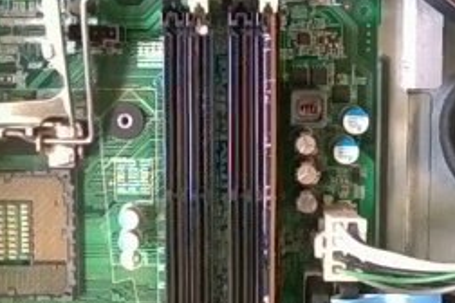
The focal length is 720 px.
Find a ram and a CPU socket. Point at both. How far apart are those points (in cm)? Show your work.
Ram: at (262, 150), depth ≈ 21.8 cm
CPU socket: at (13, 224), depth ≈ 23.3 cm
Offset in the image plane ≈ 8.4 cm
Depth offset = 23.3 - 21.8 = 1.5 cm
Distance = √(offset in the image plane² + depth offset²) = √(8.4² + 1.5²) = 8.5 cm
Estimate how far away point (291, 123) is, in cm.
22.2
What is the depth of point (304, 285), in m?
0.22
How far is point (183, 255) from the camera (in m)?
0.23
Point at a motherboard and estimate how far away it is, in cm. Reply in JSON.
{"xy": [121, 224], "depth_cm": 23.1}
